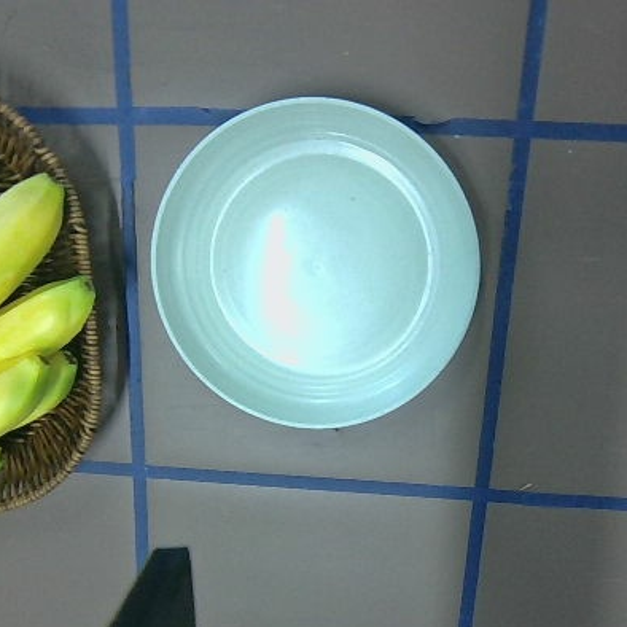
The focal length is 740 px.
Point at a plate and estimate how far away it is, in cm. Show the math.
Location: (314, 245)
Opposite edges: (315, 97), (315, 427)
Span in pixels = 427 - 97 = 330 px
True span: about 19.6 cm
Distance = focal length * true span / span in pixels = 740 * 19.6 / 330 = 44.0 cm
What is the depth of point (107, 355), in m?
0.497
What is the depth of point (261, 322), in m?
0.472
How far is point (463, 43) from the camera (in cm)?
42.3
